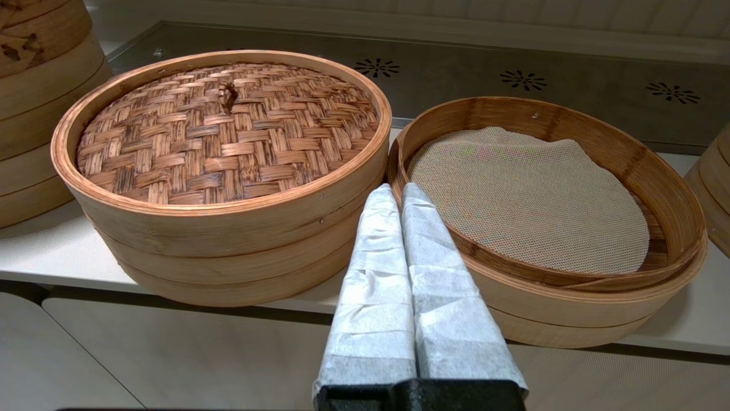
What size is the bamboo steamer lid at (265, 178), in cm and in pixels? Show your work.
Real size: about 22.4 cm
Endpoints: (63, 178), (382, 178)
Apparent size = 382 - 63 = 319 px
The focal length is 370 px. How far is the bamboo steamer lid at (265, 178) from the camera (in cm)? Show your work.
Depth = focal length * real size / apparent size = 370 * 22.4 / 319 = 26.0 cm
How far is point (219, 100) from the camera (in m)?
0.331
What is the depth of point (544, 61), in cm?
70.3
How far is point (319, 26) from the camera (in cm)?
79.7
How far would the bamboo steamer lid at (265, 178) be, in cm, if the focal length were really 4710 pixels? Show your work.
Depth = focal length * real size / apparent size = 4710 * 22.4 / 319 = 330.7 cm
